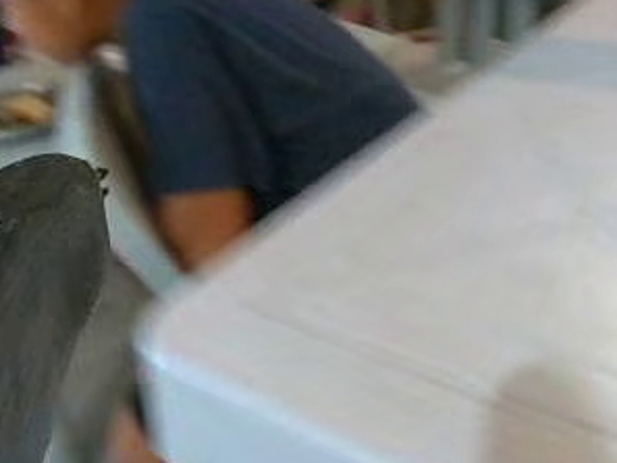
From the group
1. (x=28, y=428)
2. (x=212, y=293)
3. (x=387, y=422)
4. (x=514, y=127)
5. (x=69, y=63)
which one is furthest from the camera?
(x=69, y=63)

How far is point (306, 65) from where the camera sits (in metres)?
0.807

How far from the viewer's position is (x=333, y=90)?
81.8 cm

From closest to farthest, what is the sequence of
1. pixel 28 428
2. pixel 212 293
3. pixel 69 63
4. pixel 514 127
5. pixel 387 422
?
pixel 28 428, pixel 387 422, pixel 212 293, pixel 514 127, pixel 69 63

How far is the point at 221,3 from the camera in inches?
30.90

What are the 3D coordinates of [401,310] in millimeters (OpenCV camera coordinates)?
(27, 23, 251)

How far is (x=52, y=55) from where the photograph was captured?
2.860 ft

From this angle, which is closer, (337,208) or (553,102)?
(337,208)

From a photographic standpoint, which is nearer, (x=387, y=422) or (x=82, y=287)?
(x=82, y=287)

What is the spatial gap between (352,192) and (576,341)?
11.1 centimetres

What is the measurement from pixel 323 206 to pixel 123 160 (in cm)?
50.2

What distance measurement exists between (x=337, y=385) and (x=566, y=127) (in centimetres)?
17.4

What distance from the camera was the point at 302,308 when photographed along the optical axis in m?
0.258

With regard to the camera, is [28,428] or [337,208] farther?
[337,208]

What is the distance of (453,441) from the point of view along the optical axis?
0.206 meters

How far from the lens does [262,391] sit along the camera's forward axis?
0.229 metres

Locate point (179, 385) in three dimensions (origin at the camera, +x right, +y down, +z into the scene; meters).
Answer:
(-0.036, 0.042, 0.243)

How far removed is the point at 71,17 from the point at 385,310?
0.673 metres

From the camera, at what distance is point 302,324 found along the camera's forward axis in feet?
0.823

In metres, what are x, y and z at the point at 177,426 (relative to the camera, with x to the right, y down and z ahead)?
(-0.037, 0.055, 0.247)

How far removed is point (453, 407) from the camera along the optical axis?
21.5 cm

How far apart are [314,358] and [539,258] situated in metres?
0.080

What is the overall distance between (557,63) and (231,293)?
0.755ft
